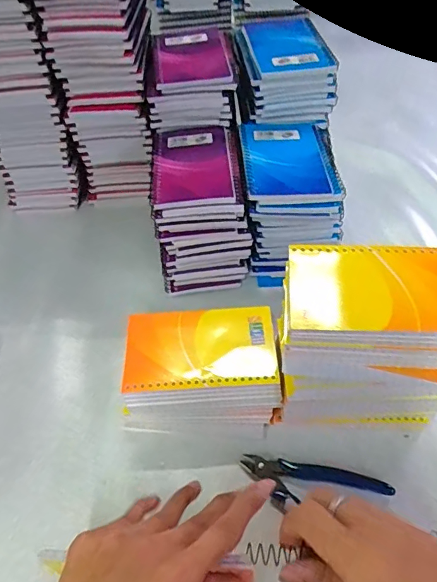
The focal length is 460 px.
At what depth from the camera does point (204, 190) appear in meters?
0.460

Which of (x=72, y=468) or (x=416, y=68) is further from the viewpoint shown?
(x=416, y=68)

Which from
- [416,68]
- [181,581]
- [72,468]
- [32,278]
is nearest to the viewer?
[181,581]

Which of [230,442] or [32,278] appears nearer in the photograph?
[230,442]

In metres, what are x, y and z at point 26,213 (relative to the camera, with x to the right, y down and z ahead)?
(-0.261, -0.106, 0.628)

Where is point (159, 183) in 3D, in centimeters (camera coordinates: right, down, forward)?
(-6.0, -10.9, 46.8)

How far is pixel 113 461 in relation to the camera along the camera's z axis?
403mm

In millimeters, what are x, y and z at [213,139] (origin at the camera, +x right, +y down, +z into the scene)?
(-5, -171, 522)

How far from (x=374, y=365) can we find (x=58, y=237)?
0.434 meters

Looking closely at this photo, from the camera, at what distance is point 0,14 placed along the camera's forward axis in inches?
18.11

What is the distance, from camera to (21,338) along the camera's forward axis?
49.7cm

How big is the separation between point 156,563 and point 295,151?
402 millimetres

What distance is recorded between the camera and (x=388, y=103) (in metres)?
0.764

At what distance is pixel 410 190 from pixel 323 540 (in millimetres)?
480

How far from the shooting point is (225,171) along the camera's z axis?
484 mm

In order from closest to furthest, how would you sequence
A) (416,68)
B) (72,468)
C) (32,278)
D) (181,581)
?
(181,581) < (72,468) < (32,278) < (416,68)

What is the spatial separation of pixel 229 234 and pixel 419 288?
21.1 cm

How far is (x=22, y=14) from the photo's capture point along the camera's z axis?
0.465 meters

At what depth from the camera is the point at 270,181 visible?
1.502ft

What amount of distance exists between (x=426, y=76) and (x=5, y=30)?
2.279ft

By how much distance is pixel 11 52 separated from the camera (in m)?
0.487

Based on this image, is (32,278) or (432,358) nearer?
(432,358)
